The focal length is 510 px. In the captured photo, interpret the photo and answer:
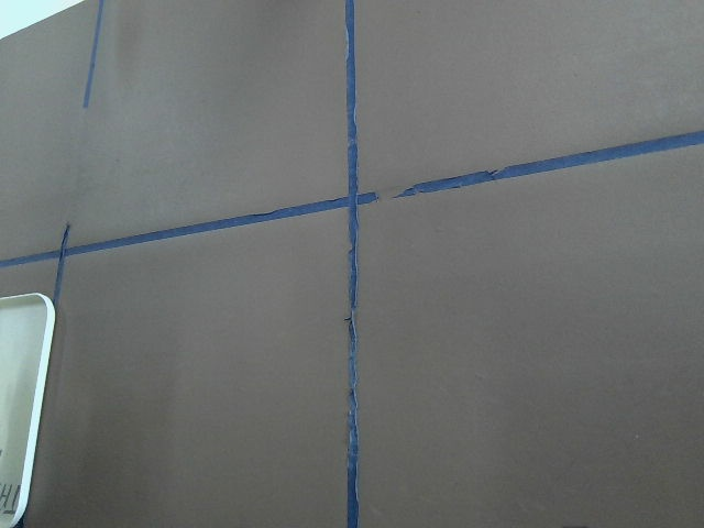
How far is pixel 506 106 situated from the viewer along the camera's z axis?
0.437 metres

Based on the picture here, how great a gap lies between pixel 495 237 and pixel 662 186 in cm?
12.3

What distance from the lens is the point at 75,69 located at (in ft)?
2.374

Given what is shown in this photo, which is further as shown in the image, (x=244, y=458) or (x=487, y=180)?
(x=244, y=458)

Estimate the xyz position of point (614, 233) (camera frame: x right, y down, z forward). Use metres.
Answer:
(0.193, -0.021, 0.377)

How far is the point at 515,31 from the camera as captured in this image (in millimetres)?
450

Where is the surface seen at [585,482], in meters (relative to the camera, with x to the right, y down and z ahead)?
(0.158, 0.150, 0.346)

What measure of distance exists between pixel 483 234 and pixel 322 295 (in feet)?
0.501

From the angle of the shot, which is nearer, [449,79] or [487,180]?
[487,180]

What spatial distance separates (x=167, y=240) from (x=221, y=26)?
270mm

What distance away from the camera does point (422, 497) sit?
1.270 ft

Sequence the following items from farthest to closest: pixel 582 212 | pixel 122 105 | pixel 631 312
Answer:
pixel 122 105
pixel 582 212
pixel 631 312

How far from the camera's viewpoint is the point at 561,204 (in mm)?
398

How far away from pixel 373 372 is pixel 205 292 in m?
0.205

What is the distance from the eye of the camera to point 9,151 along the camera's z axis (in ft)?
2.444

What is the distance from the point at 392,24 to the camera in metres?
0.509

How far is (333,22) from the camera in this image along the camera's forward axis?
0.542 m

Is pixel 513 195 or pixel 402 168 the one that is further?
pixel 402 168

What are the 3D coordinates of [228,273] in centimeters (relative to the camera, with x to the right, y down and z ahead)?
(-12.7, 1.1, 51.8)

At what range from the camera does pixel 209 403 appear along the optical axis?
0.489 meters

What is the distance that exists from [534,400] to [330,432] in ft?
0.552

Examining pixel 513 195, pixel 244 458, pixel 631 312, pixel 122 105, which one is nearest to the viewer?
pixel 631 312

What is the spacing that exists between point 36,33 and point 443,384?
0.828 m
